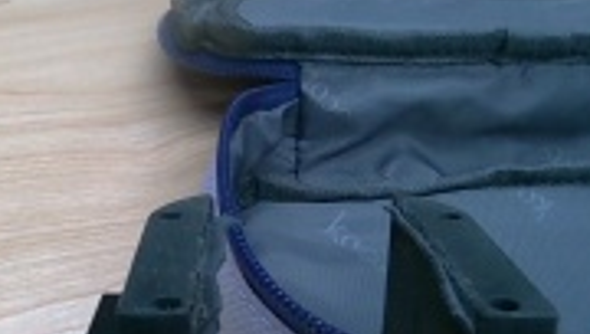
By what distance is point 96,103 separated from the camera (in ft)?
0.779

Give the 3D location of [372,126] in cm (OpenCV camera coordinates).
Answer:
(2.3, -1.2, 22.2)

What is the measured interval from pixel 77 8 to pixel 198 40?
0.274 ft

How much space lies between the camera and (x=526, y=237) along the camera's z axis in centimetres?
21.3

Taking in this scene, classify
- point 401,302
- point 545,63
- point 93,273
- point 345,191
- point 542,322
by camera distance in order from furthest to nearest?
1. point 545,63
2. point 345,191
3. point 93,273
4. point 401,302
5. point 542,322

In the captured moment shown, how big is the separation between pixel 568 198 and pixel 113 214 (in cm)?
13.9

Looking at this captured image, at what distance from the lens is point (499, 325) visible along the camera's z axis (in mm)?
75

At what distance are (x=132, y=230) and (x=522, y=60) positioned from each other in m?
0.133

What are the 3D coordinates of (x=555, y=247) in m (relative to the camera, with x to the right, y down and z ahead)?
(0.075, 0.024, 0.212)

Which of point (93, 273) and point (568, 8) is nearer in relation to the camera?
point (93, 273)

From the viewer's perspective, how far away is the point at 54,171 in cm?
21.0

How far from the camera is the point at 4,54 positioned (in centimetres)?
25.1

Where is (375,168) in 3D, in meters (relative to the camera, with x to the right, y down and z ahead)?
(0.024, 0.001, 0.224)

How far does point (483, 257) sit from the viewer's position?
89 mm

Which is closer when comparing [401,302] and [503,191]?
[401,302]

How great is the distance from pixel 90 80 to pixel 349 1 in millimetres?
92

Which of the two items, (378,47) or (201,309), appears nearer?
(201,309)

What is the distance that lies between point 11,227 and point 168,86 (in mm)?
83

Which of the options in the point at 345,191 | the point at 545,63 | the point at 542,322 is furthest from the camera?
the point at 545,63

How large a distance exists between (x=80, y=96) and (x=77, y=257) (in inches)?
2.86

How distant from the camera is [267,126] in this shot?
0.212 meters

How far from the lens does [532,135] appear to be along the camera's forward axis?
237 millimetres

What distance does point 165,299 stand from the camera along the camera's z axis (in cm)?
7.7
